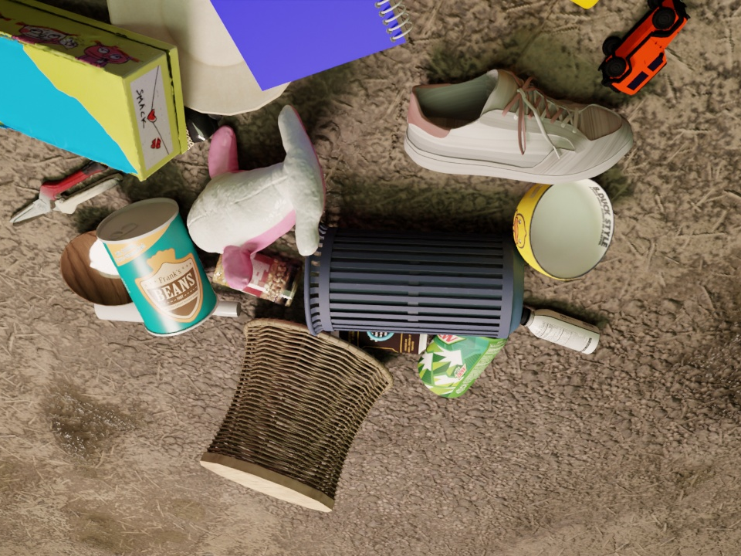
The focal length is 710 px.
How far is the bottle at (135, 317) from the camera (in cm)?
99.5
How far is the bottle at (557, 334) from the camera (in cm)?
96.9
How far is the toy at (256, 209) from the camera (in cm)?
80.7
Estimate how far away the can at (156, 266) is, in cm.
89.1
